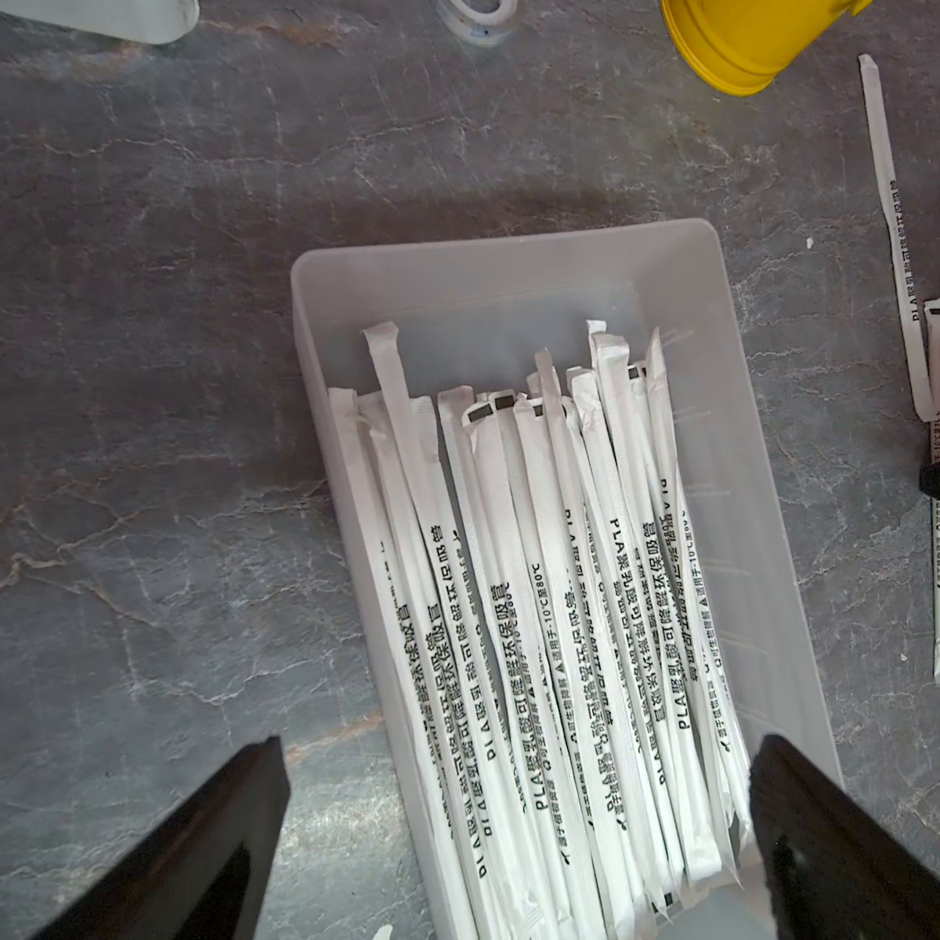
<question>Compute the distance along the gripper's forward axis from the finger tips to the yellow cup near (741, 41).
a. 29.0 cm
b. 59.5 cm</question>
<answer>a</answer>
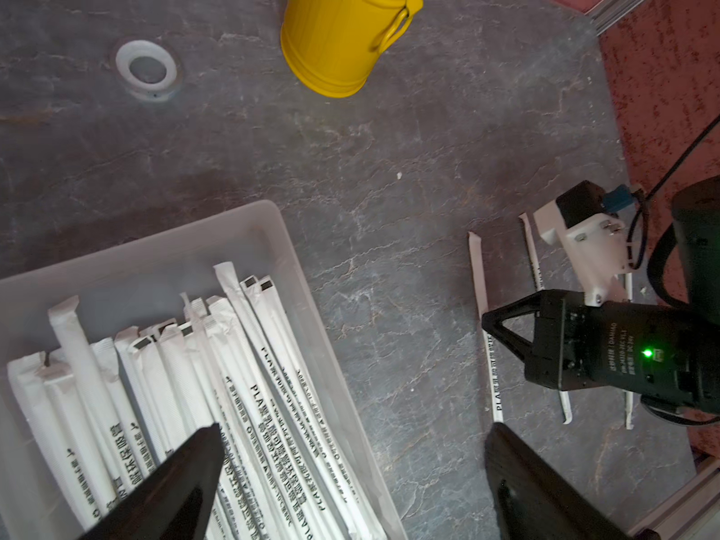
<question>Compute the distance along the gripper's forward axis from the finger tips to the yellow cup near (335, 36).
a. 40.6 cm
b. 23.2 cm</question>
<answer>b</answer>
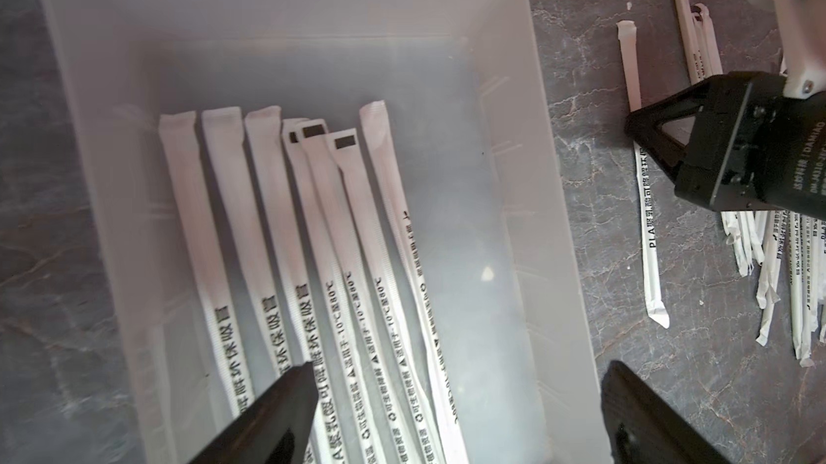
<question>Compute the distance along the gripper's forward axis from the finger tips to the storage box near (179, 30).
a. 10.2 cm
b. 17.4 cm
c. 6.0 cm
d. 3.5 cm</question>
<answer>a</answer>
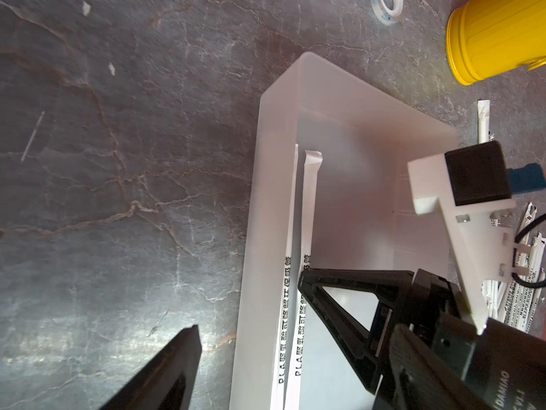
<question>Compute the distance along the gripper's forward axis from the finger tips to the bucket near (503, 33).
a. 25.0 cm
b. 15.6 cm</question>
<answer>a</answer>
